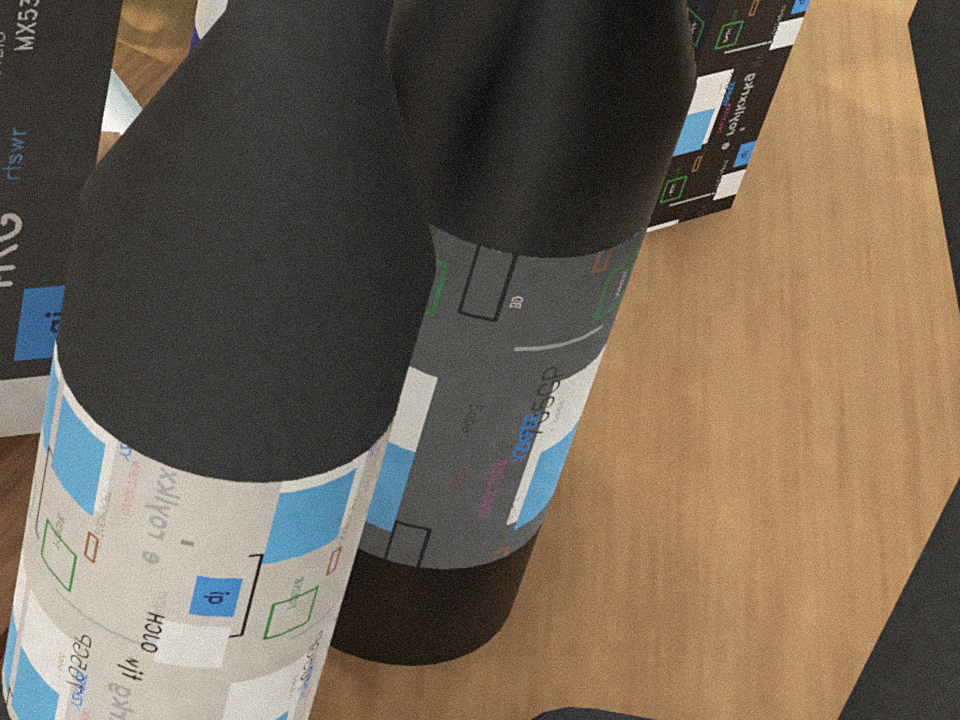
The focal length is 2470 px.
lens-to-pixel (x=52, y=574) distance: 551 mm.
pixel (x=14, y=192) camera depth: 639 mm.
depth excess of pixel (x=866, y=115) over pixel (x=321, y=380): 457 mm.
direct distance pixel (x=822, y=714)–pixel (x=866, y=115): 317 mm.
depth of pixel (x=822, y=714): 711 mm.
